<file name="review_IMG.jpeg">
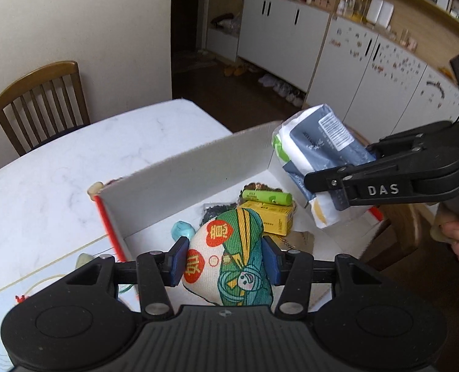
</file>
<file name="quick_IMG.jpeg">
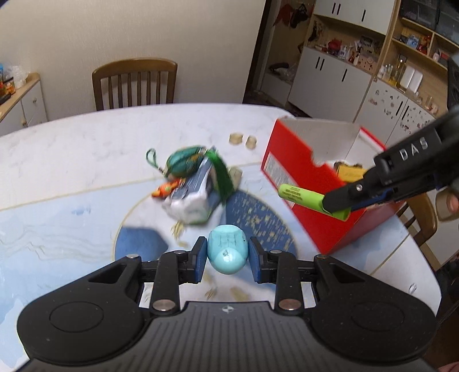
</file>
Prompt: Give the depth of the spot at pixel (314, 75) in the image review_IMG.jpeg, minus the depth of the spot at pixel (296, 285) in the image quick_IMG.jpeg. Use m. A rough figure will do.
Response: 1.6m.

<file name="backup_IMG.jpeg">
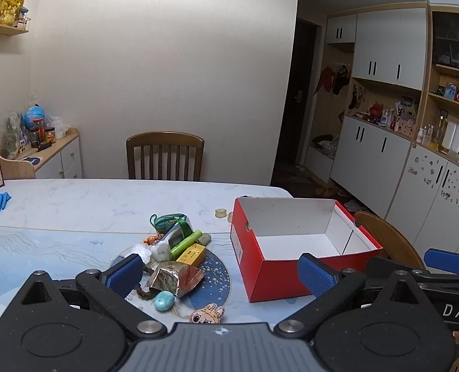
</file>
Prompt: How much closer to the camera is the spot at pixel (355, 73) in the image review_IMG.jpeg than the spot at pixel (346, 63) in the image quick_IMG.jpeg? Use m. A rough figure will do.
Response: 0.3m.

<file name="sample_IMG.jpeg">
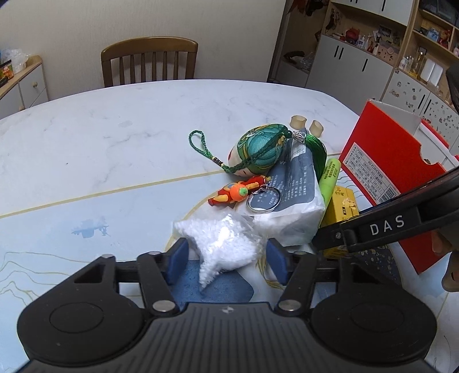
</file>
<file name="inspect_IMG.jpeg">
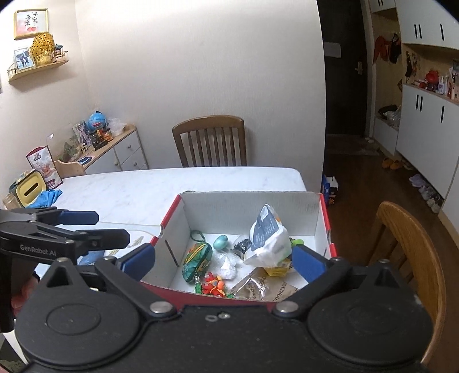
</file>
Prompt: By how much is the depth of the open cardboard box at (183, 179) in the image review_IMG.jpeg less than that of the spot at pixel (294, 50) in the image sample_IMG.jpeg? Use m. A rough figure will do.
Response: 2.1m.

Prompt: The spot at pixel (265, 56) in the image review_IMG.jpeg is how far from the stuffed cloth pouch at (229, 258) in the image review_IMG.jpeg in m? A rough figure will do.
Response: 2.3m.

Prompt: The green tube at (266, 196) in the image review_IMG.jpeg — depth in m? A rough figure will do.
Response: 0.3m.

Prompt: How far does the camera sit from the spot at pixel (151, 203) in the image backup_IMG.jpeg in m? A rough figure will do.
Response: 0.6m.

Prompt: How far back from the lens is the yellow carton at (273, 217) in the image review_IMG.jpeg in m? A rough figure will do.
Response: 0.3m.

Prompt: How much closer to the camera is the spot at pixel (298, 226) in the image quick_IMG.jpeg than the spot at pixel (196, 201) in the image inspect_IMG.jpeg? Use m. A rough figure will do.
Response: 0.1m.

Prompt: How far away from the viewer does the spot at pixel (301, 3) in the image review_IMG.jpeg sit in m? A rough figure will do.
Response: 1.4m.

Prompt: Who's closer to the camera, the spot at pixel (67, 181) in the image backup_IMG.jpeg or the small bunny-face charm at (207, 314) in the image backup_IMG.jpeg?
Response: The small bunny-face charm at (207, 314) in the image backup_IMG.jpeg.

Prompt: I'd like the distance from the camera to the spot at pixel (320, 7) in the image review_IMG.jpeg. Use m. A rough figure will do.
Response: 1.4m.

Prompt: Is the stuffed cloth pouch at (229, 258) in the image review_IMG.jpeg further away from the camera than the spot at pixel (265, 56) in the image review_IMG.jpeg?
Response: No.

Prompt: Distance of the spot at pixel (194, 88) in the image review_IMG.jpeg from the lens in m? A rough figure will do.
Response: 2.0m.

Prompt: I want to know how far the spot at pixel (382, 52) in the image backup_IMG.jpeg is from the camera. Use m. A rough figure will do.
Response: 1.4m.

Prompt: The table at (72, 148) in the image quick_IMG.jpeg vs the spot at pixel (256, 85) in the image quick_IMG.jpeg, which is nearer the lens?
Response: The table at (72, 148) in the image quick_IMG.jpeg.

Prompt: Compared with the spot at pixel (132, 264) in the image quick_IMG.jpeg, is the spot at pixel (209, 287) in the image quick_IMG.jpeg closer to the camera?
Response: No.

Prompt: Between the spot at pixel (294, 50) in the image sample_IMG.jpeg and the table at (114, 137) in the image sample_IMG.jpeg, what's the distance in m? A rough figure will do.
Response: 3.0m.

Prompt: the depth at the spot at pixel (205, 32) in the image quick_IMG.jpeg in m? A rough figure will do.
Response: 1.0m.

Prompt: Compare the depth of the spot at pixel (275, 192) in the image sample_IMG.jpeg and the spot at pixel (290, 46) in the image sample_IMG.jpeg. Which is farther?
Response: The spot at pixel (290, 46) in the image sample_IMG.jpeg.

